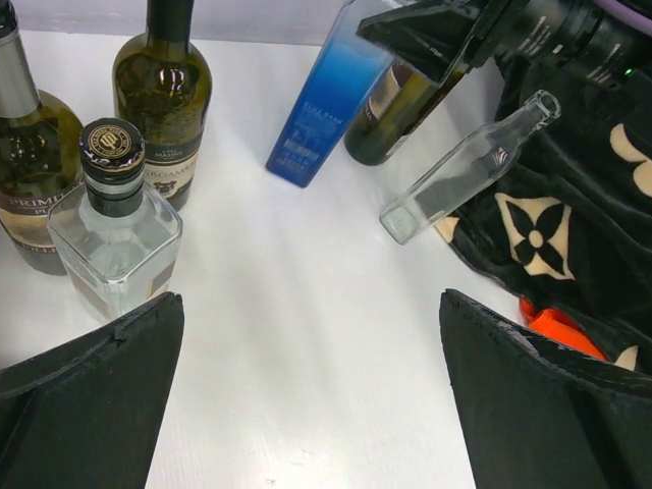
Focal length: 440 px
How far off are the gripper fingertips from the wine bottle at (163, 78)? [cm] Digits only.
24.0
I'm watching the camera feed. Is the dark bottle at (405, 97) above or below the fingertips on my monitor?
above
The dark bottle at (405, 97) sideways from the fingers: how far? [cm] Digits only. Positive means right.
+10.8
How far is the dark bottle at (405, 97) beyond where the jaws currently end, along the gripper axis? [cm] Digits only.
37.1
